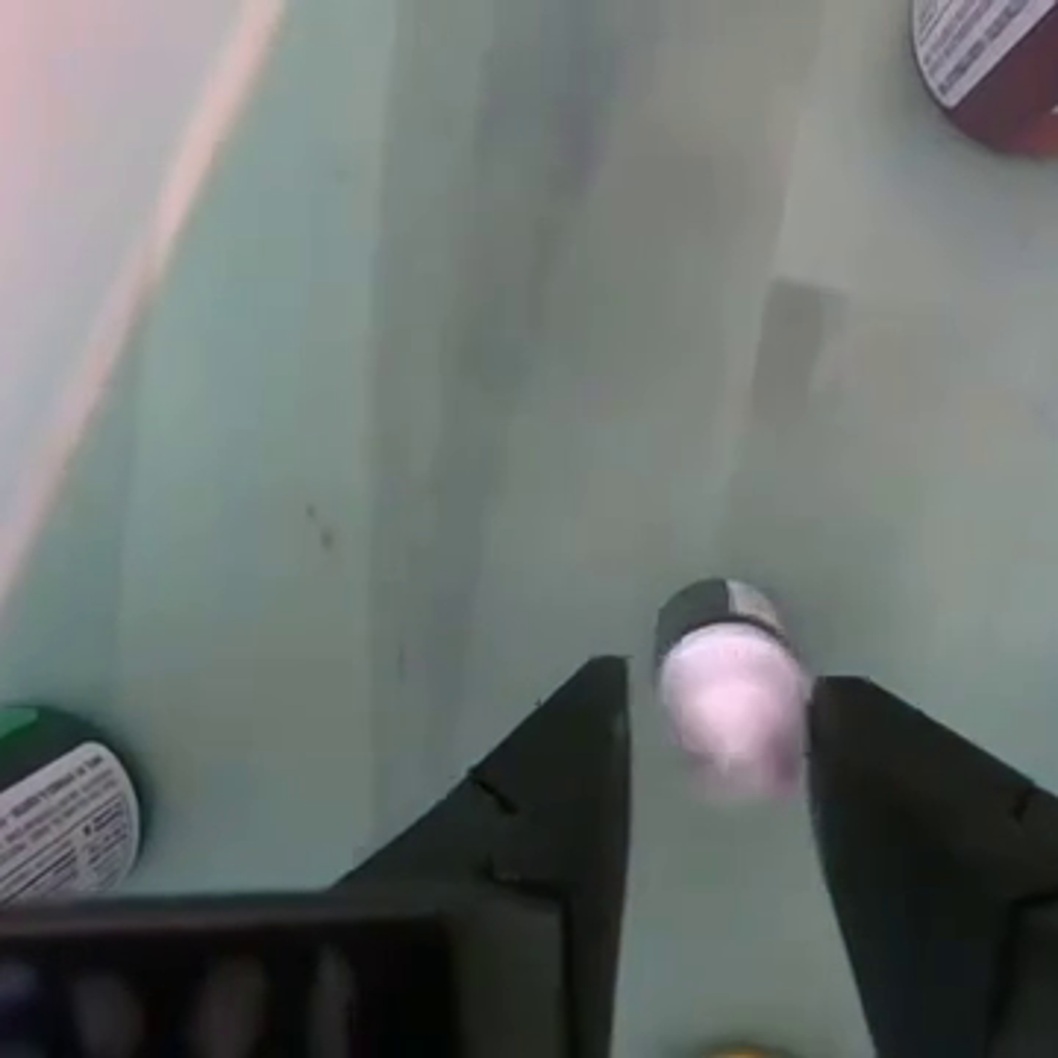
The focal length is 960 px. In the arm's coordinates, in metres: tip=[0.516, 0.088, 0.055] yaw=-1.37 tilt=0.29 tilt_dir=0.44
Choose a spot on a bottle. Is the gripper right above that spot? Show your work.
Bottle: pixel (727, 683)
Where the gripper would land: (730, 704)
Offset right in the image ~ 0.000 m
Offset up in the image ~ 0.005 m
Image right, in the arm's axes = (cos(yaw), sin(yaw)) = (cos(-1.37), sin(-1.37)) = (0.199, -0.980)
Image up, in the arm's axes = (-sin(yaw), cos(yaw)) = (0.980, 0.199)
Move = offset right * image right + offset up * image up = 0.000 * (0.199, -0.980) + 0.005 * (0.980, 0.199) = (0.005, 0.001) m
Goal = tip + move = (0.516, 0.088) + (0.005, 0.001) = (0.521, 0.089) m
Distance to move = sqrt(0.005**2 + 0.001**2) = 0.005 m
Lined up (within 0.02 m)? 0.005 < 0.02, so yes
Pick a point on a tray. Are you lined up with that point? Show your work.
Tray: pixel (577, 354)
Where the gripper would land: (730, 704)
Offset right in the image ~ -0.021 m
Offset up in the image ~ 0.044 m
Image right, in the arm's axes = (cos(yaw), sin(yaw)) = (cos(-1.37), sin(-1.37)) = (0.199, -0.980)
Image up, in the arm's axes = (-sin(yaw), cos(yaw)) = (0.980, 0.199)
Move = offset right * image right + offset up * image up = -0.021 * (0.199, -0.980) + 0.044 * (0.980, 0.199) = (0.039, 0.029) m
Goal = tip + move = (0.516, 0.088) + (0.039, 0.029) = (0.555, 0.117) m
Distance to move = sqrt(0.039**2 + 0.029**2) = 0.049 m
Lined up (within 0.02 m)? 0.049 >= 0.02, so no
